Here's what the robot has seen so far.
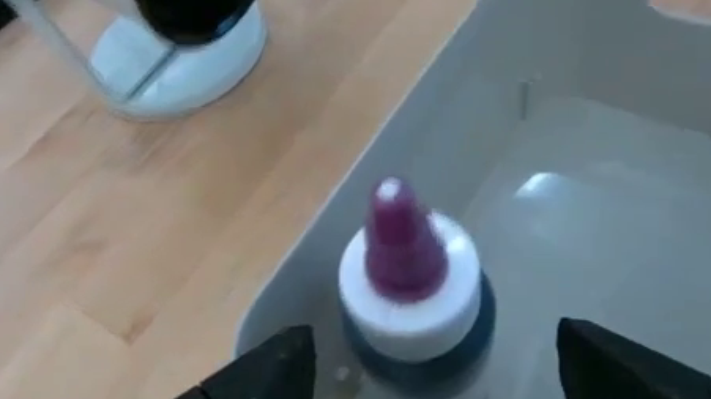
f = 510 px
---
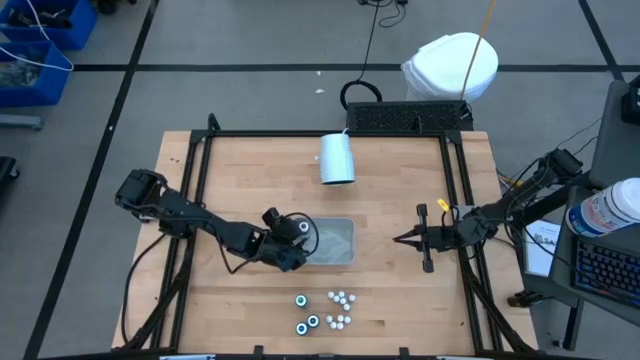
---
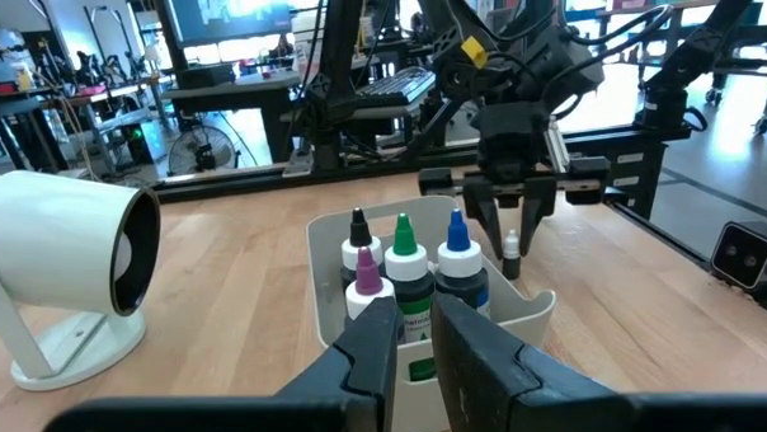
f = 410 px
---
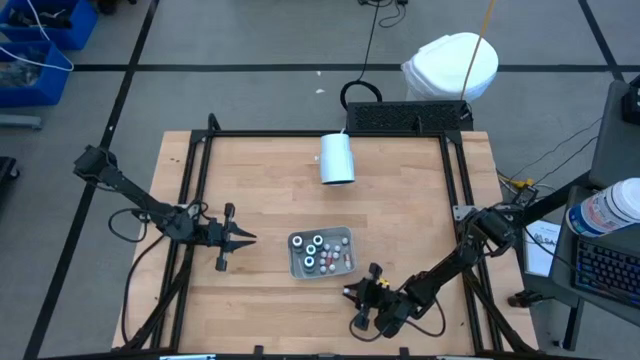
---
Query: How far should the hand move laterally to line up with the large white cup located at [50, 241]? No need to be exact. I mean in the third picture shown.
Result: That's 237 mm to the left.
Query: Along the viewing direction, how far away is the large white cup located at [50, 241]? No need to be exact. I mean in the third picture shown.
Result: The camera is 287 mm from the large white cup located at [50, 241].
